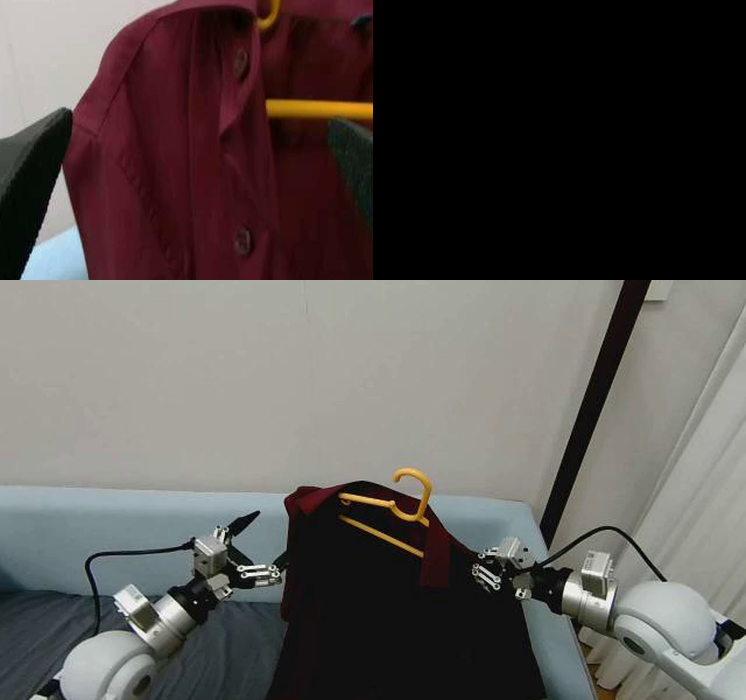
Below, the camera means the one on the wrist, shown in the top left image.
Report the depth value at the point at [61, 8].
56.2 centimeters
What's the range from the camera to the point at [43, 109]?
56.3 centimeters
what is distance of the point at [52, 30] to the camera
55.7 centimeters
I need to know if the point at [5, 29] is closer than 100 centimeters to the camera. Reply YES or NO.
YES
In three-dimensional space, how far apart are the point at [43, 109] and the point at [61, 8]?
14.5 centimeters
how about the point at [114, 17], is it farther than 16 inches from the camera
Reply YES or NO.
YES
